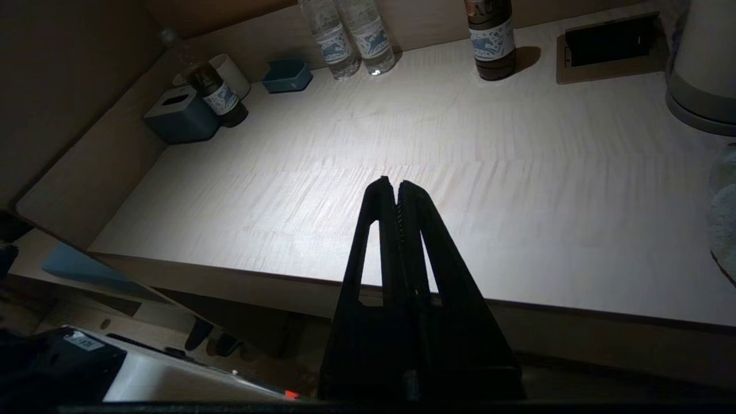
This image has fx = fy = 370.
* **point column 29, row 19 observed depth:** 71.7 cm.
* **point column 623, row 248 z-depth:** 37.3 cm.
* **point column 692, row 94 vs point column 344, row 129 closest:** Point column 692, row 94.
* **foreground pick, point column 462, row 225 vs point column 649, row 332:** Point column 649, row 332.
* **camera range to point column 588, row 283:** 36.6 cm.
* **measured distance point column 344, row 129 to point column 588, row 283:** 46.9 cm.
